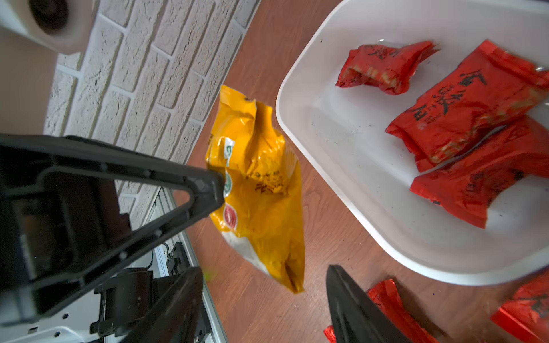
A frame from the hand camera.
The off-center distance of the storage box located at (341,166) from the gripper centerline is 3.6 inches right.
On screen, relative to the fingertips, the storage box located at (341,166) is higher.
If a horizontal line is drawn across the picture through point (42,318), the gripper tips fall above it.
